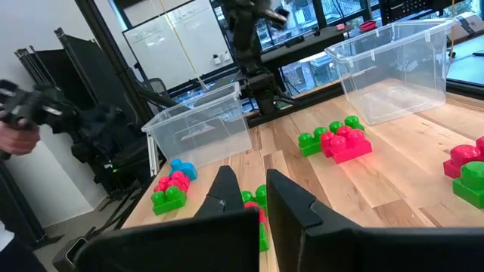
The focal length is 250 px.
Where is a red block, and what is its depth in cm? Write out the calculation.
Pixel: (345, 146)
Endpoints: (323, 151), (364, 136)
Size in the image = sqrt((364 - 323)^2 + (151 - 136)^2) = 44 px
True size ≈ 7.4 cm
Distance = focal length * true size / size in the image = 250 * 7.4 / 44 = 42.0 cm
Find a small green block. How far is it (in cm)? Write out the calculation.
Pixel: (467, 185)
Endpoints: (468, 163), (468, 201)
Size in the image = 201 - 163 = 38 px
True size ≈ 4.2 cm
Distance = focal length * true size / size in the image = 250 * 4.2 / 38 = 27.6 cm
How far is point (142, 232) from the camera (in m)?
0.04
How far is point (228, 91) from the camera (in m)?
0.72
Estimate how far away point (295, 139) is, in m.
0.57
